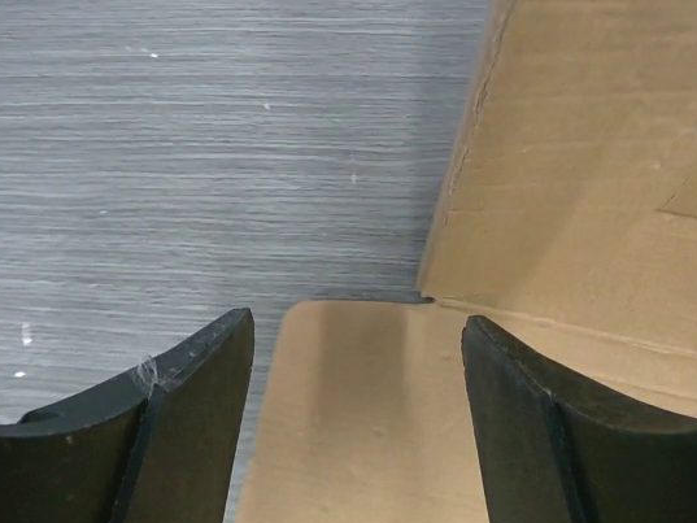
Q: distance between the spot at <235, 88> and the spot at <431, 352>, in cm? Just about 15.4 centimeters.
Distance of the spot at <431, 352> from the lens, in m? Its depth is about 0.209 meters.
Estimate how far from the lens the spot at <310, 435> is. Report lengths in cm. 20.7 centimeters from the camera.
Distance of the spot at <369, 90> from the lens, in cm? Looks like 23.8 centimeters.
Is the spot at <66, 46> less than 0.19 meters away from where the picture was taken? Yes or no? no
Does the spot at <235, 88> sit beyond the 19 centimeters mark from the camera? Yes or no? yes
